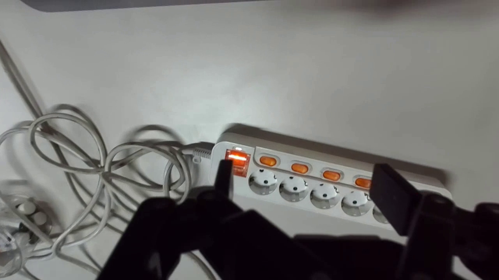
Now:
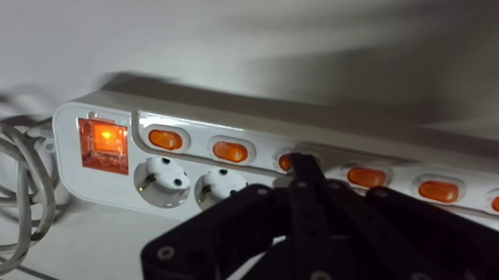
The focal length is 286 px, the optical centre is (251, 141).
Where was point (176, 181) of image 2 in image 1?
[265, 181]
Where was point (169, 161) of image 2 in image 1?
[263, 171]
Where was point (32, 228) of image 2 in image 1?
hidden
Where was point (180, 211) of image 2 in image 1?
[270, 197]
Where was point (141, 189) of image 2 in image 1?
[250, 184]
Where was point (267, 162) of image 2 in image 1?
[317, 174]
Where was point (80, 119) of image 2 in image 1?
[227, 149]
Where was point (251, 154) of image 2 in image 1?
[310, 170]
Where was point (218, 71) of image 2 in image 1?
[291, 127]
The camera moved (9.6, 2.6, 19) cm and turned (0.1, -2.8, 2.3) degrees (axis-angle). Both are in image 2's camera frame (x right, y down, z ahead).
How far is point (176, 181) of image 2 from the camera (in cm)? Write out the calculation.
Same point in image 1: (265, 181)
Lens distortion: small
Corrected for the turn = (265, 181) rotated by (-0.1, 2.8, -2.3) degrees = (281, 181)
Parallax in x = 281 − 176 = 105 px
Pixels from centre = 281 − 251 = 30 px
Depth = (focal length × move right − pixels from centre × move ahead) / parallax = (286 × 9.6 − 30 × 19) / 105 = (2745.6 − 570) / 105 = 2175.6 / 105 = 20.7 cm
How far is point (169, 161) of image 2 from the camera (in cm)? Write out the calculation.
Same point in image 1: (263, 171)
Lens distortion: small
Corrected for the turn = (263, 171) rotated by (-0.1, 2.8, -2.3) degrees = (278, 171)
Parallax in x = 278 − 169 = 109 px
Pixels from centre = 278 − 251 = 27 px
Depth = (focal length × move right − pixels from centre × move ahead) / parallax = (286 × 9.6 − 27 × 19) / 109 = (2745.6 − 513) / 109 = 2232.6 / 109 = 20.5 cm
